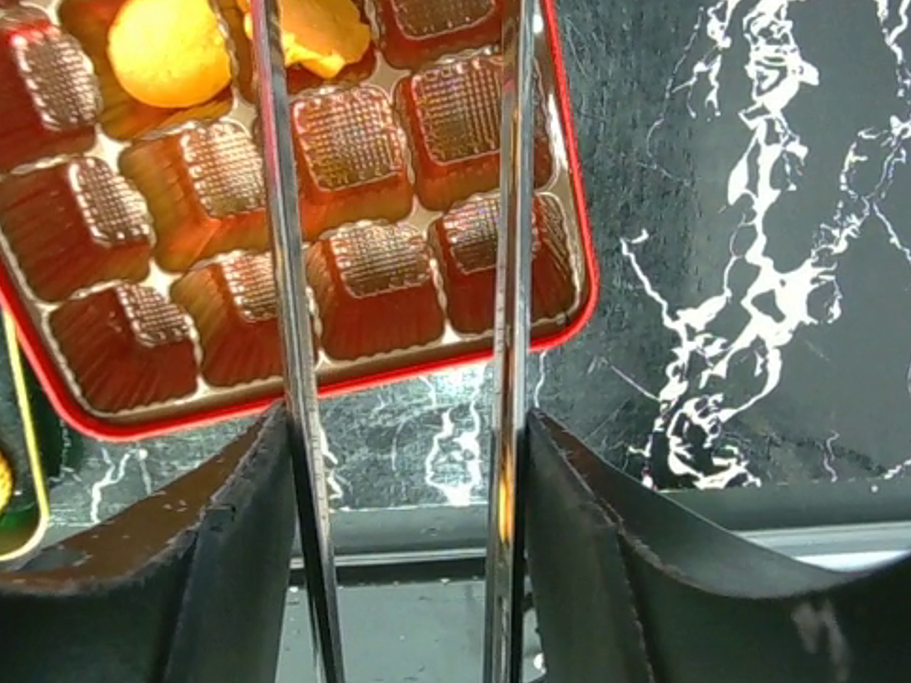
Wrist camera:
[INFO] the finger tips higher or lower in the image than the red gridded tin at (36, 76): lower
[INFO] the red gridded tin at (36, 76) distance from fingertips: 18.4 centimeters
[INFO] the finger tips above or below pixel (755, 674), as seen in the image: above
